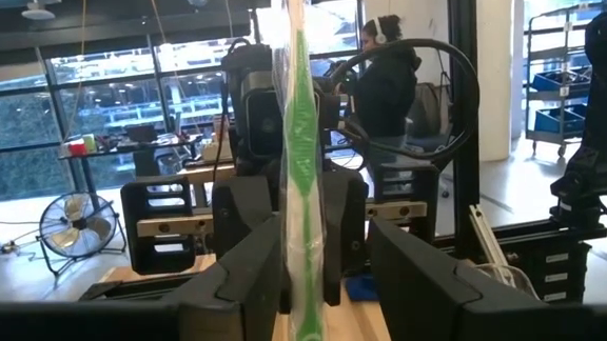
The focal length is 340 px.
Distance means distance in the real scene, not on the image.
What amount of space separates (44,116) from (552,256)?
488.2 cm

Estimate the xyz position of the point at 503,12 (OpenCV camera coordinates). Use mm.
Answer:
(2183, -1734, 3734)

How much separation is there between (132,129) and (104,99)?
63.5cm

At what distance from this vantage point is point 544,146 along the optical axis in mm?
3896

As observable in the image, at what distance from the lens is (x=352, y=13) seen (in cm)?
399.8

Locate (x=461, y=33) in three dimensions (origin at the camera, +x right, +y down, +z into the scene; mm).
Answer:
(257, -224, 558)

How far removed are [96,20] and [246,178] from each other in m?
4.616

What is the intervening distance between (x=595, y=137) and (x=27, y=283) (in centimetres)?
350.5

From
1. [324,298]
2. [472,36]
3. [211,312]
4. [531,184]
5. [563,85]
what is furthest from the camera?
[563,85]

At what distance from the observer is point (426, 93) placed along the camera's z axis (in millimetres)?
3600

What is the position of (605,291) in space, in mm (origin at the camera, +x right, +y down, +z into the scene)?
(1579, 632, 1784)

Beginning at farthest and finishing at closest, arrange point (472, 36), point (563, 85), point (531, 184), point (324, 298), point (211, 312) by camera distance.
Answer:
point (563, 85) > point (531, 184) > point (472, 36) > point (324, 298) > point (211, 312)

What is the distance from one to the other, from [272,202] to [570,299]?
0.756m

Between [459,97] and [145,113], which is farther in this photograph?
[145,113]

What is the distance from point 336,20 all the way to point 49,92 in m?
3.457

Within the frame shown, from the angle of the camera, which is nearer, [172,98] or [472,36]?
[472,36]

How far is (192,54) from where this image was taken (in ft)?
12.703

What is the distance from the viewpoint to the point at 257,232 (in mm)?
91

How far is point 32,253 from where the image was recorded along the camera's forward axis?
10.531ft

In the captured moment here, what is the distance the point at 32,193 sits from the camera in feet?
13.384

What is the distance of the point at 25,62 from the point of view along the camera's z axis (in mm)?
3835

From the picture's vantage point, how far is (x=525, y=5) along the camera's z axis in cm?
389.9

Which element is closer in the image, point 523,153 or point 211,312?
point 211,312
